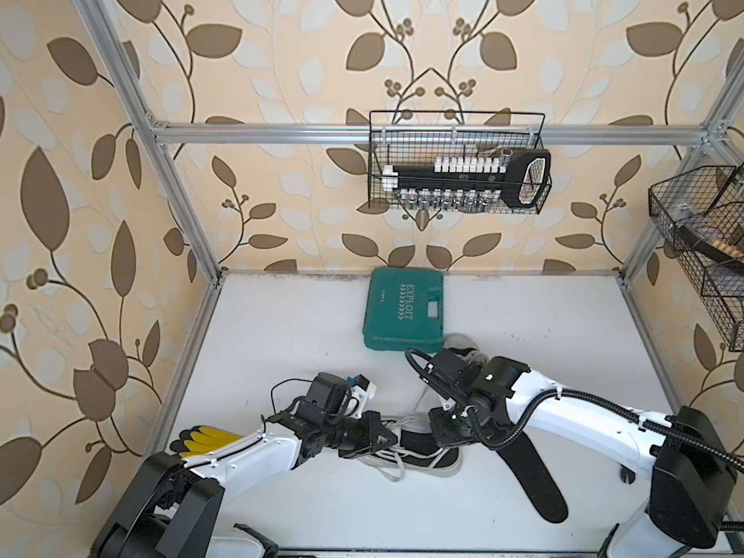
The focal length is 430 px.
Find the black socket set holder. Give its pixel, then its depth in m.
(520, 178), 0.849 m
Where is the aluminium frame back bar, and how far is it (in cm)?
(168, 132), 92.9 cm
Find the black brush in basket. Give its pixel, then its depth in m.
(740, 263), 0.766 m
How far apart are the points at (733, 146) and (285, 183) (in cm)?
96.8
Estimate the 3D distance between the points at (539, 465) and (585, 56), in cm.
80.4
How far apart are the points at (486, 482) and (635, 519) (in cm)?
32.9
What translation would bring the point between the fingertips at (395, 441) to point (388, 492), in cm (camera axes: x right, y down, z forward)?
-1.4, 10.6, 1.3
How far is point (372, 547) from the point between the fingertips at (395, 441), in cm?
19.1
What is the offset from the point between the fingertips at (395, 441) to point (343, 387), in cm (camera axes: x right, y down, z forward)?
-8.8, -12.5, -12.3
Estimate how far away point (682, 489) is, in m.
0.42
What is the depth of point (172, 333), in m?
1.02
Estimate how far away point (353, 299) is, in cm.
115.7
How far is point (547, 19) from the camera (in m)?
0.79
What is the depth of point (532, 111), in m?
0.90
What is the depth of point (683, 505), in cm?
43.9
